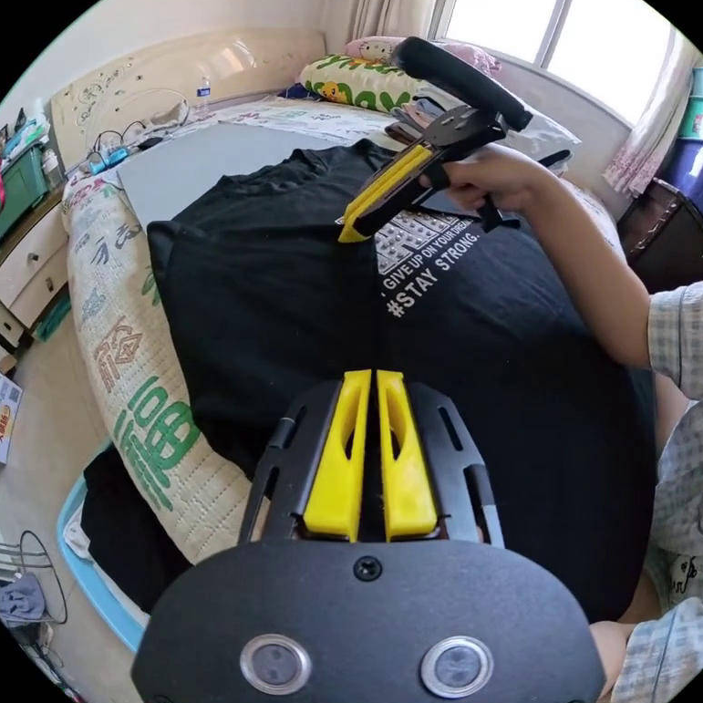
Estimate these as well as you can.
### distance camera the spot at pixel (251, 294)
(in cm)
20.7 centimetres

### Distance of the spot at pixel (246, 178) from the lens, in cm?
31.8 centimetres

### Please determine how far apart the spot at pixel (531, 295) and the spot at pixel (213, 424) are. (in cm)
30.4 centimetres

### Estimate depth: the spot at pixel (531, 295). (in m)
0.219 metres

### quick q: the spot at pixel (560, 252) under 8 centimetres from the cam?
No

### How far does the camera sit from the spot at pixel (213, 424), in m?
0.156 metres

